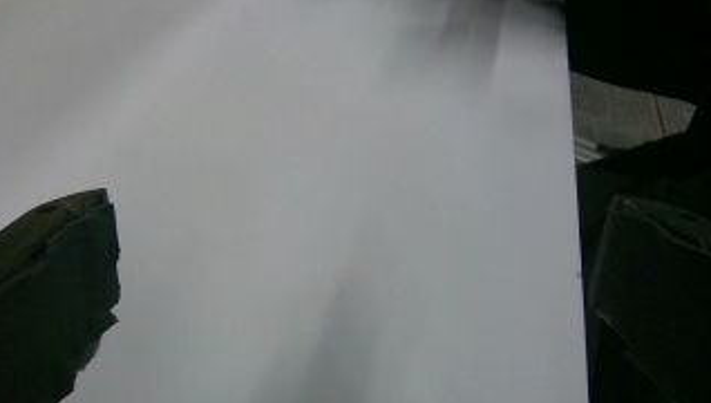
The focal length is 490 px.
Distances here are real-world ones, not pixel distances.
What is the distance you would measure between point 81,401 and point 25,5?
0.718ft

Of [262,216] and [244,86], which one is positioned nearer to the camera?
[262,216]

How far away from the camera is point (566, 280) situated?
231mm

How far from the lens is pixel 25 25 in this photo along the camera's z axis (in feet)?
0.77

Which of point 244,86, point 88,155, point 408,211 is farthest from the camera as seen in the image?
point 244,86

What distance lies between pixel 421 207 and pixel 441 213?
1.0 centimetres

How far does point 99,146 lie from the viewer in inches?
7.95

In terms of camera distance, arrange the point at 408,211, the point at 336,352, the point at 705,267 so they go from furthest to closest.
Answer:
the point at 408,211 > the point at 336,352 > the point at 705,267

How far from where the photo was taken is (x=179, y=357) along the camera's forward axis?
6.26 inches

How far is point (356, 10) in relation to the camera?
331mm

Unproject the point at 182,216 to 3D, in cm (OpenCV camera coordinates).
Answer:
(-7.1, 0.6, 19.3)

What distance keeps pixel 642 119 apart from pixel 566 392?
1.54m

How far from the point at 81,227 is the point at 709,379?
95mm

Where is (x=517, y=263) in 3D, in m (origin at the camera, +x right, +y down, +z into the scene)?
(0.073, 0.028, 0.229)

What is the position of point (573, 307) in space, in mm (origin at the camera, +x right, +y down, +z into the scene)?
(94, 46, 222)

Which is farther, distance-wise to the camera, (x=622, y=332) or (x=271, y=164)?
(x=271, y=164)

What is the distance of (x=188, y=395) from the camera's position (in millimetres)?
153

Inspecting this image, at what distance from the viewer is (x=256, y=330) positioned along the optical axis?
173 millimetres

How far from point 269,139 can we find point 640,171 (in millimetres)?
327

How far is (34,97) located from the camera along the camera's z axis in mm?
208

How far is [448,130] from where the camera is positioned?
27.5 centimetres

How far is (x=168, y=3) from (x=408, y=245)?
203mm

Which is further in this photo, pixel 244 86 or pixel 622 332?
pixel 244 86
